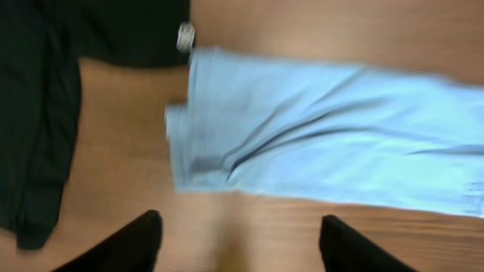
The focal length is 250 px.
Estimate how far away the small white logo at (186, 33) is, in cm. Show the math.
Actual size ~ 3.7 cm
Endpoints: (184, 52), (188, 21)
Size in pixels = sqrt((188 - 184)**2 + (52 - 21)**2) = 31 px
Depth = focal length * actual size / size in pixels = 250 * 3.7 / 31 = 29.8 cm
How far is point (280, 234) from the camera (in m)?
0.370
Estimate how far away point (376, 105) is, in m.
0.324
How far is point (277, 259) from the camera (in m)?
0.380
